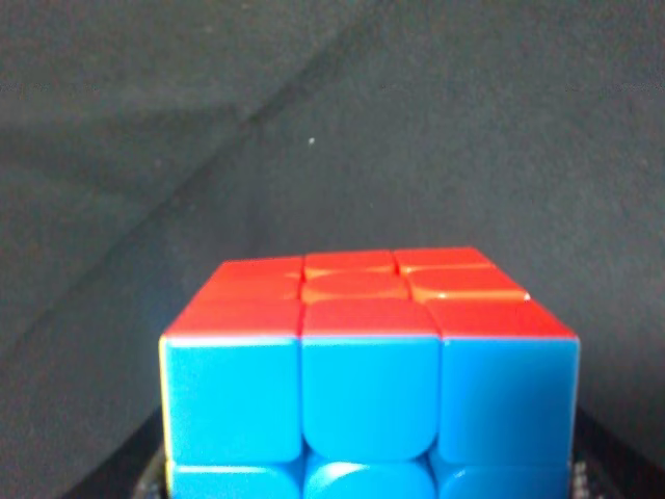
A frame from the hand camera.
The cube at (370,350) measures 1.8 centimetres across.
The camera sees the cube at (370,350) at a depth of 8.4 centimetres.
